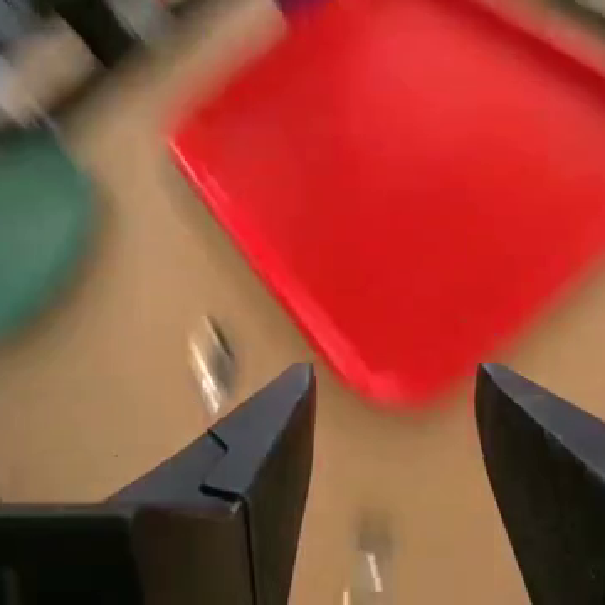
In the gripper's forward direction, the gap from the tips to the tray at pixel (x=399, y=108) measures 366 millimetres.
